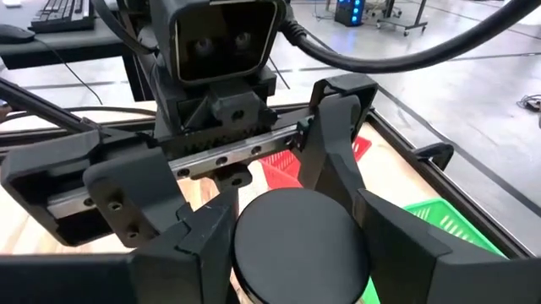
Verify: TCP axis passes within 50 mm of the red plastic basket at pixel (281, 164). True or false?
False.

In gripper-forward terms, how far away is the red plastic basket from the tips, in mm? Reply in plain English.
About 286 mm.

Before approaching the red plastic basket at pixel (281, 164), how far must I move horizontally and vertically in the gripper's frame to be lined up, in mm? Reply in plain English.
Move 4 mm to the right and 105 mm down.

